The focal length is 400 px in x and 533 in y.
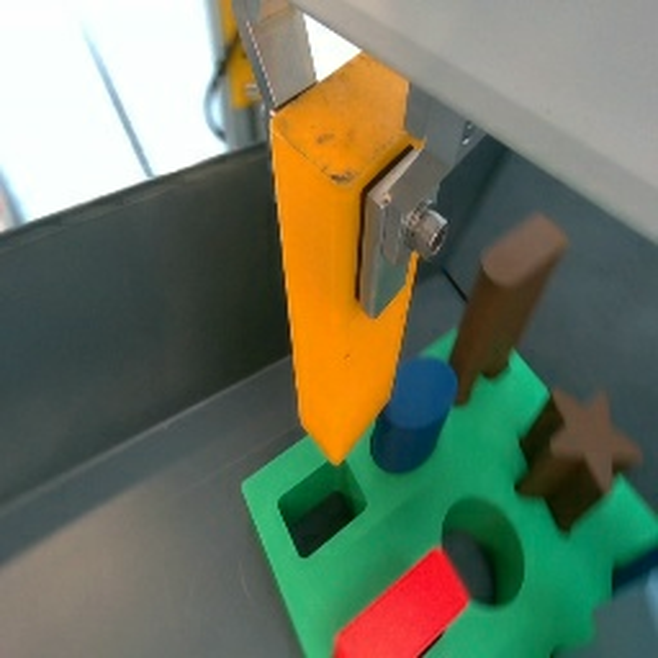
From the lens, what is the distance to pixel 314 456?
281 mm

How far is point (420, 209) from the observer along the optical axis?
4.73 inches

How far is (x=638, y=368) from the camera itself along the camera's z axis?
315mm

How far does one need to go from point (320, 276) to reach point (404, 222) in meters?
0.039

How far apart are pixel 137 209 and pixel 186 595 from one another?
205 mm

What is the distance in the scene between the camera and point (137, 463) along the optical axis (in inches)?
12.83

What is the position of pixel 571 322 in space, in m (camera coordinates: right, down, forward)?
(0.220, -0.004, 0.350)

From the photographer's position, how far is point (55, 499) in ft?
1.016

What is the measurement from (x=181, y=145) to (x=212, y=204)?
0.094 m

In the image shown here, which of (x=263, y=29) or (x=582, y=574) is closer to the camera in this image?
(x=263, y=29)

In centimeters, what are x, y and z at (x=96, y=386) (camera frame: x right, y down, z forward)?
(-17.3, 3.3, 30.5)

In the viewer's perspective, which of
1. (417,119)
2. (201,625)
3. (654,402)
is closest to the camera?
(417,119)

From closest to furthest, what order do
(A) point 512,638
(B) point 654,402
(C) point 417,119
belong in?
(C) point 417,119, (A) point 512,638, (B) point 654,402

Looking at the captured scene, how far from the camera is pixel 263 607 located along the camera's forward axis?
278 mm

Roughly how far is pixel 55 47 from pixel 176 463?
0.249 metres

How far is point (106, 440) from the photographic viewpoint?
326 millimetres

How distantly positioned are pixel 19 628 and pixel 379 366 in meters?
0.277

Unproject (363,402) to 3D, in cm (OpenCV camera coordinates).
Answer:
(2.3, 3.0, 22.1)

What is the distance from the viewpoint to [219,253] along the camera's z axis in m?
0.312

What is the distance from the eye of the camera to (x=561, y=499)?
0.253 metres

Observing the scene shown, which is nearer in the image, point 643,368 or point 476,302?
point 476,302

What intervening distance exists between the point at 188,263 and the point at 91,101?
126 mm

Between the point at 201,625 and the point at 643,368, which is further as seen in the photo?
the point at 643,368
